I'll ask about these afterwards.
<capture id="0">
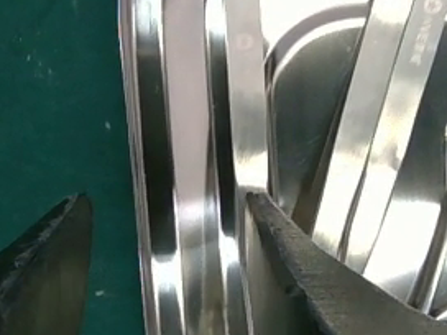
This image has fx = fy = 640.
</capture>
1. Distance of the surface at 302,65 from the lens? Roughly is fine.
18 centimetres
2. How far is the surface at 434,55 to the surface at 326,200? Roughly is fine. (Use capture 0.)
5 centimetres
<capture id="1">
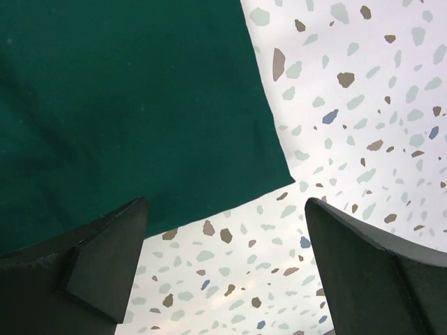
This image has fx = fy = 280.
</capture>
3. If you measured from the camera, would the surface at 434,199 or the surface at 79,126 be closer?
The surface at 79,126
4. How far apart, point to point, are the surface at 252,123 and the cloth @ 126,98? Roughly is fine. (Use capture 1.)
11 centimetres
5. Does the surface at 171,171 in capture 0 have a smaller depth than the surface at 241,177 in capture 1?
Yes
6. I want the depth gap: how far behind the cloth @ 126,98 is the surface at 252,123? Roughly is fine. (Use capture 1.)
4 centimetres
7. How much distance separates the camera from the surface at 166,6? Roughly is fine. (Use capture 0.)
17 centimetres
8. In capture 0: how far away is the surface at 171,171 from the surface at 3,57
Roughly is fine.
6 centimetres
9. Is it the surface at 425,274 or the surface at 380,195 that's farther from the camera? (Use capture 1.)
The surface at 380,195
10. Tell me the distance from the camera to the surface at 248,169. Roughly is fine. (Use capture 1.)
27 centimetres
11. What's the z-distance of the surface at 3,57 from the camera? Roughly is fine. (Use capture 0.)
18 centimetres
